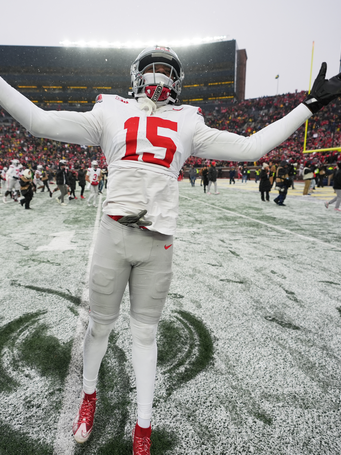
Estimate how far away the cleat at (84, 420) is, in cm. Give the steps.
Edges: (93, 392), (80, 442)
Physical span ≈ 31.3 cm
Apparent span = √((93 − 80)² + (442 − 392)²) = 52 px
Focal length ≈ 300 px
Distance = focal length × physical span / apparent span = 300 × 31.3 / 52 = 180.6 cm
